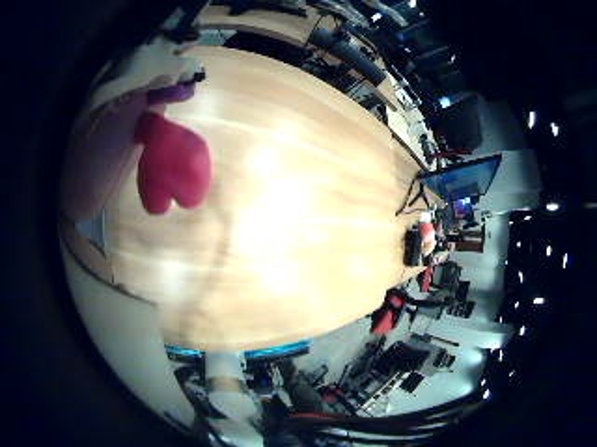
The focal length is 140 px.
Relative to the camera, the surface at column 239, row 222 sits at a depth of 9.0in.
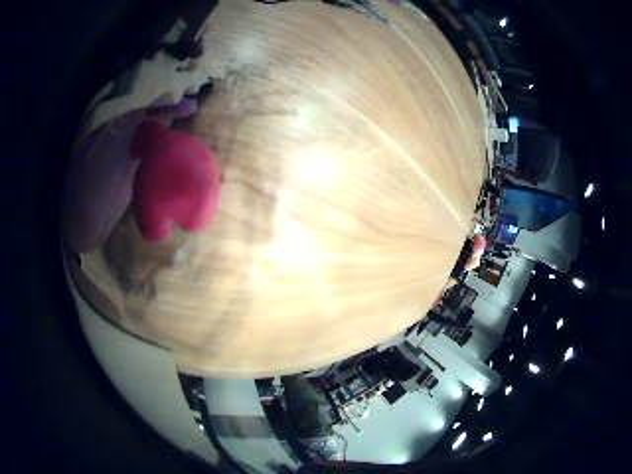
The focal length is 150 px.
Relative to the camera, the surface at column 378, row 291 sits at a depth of 6.4in.
